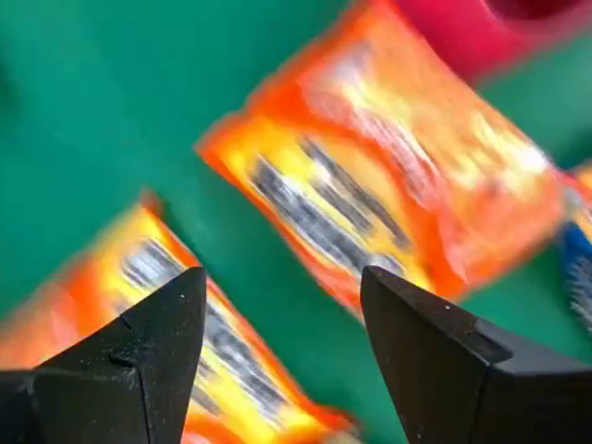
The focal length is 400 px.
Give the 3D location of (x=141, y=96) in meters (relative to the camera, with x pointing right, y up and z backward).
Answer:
(-0.084, 0.068, -0.210)

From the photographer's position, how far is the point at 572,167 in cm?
21.5

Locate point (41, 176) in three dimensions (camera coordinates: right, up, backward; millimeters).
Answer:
(-138, 24, -203)

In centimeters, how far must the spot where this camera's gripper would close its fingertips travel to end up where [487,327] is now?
4.9

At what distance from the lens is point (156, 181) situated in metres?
0.21

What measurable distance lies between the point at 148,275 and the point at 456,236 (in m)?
0.13

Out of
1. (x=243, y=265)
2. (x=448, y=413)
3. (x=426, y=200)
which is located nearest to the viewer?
(x=448, y=413)

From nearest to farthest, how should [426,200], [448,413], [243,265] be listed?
[448,413], [426,200], [243,265]

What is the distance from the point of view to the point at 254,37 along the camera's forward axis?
215 mm

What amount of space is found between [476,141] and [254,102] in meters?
0.10

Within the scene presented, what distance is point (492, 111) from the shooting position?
0.17 meters

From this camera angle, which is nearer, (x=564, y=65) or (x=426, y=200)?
(x=426, y=200)

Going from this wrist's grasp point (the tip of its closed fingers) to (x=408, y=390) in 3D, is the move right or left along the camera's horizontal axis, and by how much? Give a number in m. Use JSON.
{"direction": "right", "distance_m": 0.024}

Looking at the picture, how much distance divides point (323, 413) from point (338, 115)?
0.430 feet

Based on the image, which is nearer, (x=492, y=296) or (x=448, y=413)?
(x=448, y=413)

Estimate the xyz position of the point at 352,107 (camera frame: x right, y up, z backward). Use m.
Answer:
(0.024, 0.049, -0.175)

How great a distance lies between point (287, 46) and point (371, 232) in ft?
0.37

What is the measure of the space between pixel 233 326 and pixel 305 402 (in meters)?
0.05

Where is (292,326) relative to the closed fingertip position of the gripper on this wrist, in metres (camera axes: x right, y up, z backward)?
(-0.001, -0.034, -0.092)

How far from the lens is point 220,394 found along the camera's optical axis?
16.5 centimetres

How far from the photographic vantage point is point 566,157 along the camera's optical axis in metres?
0.22

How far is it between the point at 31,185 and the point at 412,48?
0.666 ft

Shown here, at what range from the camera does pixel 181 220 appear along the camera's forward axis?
0.669 feet

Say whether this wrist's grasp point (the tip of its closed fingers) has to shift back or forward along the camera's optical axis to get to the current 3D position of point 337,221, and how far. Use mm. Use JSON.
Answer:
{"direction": "forward", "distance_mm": 66}

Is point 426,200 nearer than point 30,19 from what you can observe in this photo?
Yes

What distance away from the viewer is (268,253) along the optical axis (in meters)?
0.20

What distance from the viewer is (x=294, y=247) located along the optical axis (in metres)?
0.18
